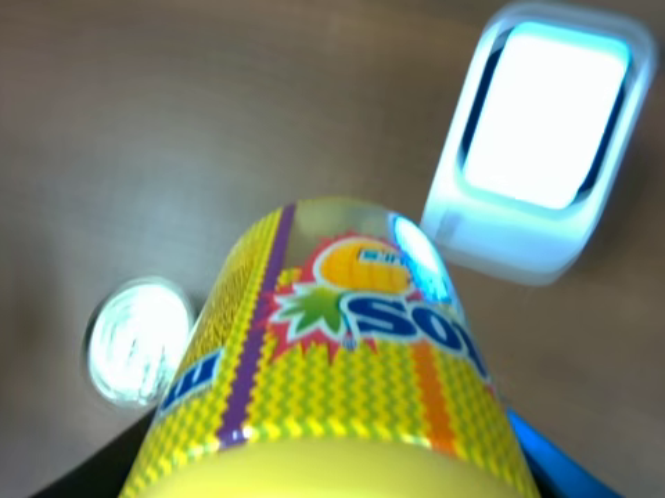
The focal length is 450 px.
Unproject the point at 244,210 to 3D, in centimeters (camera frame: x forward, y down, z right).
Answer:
(33.7, -2.9, -6.6)

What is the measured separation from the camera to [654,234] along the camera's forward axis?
29.9 centimetres

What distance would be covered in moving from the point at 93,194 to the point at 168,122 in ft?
0.272

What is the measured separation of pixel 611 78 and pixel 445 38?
0.527ft

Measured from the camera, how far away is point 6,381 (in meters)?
0.321

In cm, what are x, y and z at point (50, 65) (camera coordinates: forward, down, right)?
(39.9, -16.5, -25.3)

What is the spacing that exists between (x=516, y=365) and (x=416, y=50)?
0.252 meters

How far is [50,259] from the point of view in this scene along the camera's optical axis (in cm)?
34.4

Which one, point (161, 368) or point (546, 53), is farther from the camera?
point (161, 368)

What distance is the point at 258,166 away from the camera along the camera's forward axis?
1.137ft

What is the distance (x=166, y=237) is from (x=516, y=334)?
257mm

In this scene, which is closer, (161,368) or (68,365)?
(161,368)

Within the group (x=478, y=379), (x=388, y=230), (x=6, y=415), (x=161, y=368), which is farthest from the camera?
(x=6, y=415)

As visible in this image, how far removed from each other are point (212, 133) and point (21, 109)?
18.0 cm

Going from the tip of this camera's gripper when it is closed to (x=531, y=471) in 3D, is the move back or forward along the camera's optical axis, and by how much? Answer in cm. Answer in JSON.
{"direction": "back", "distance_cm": 3.2}

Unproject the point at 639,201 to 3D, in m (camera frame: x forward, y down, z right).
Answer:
(0.307, -0.033, 0.212)

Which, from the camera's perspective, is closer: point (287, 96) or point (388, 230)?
point (388, 230)

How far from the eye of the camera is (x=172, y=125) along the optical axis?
366 mm

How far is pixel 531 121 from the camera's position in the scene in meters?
0.243

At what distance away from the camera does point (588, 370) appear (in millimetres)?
280

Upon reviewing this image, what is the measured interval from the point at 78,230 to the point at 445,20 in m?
0.337

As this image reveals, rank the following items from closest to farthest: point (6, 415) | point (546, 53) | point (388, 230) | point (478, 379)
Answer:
point (478, 379)
point (388, 230)
point (546, 53)
point (6, 415)

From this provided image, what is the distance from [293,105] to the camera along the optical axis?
14.11 inches

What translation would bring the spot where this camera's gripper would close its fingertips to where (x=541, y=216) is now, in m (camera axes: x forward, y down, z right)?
(0.149, -0.052, 0.113)

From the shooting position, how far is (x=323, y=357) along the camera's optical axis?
0.202 feet

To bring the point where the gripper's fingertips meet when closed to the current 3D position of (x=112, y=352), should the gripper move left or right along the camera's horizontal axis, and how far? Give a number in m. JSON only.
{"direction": "left", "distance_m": 0.140}

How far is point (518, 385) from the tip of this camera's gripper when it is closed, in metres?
0.227
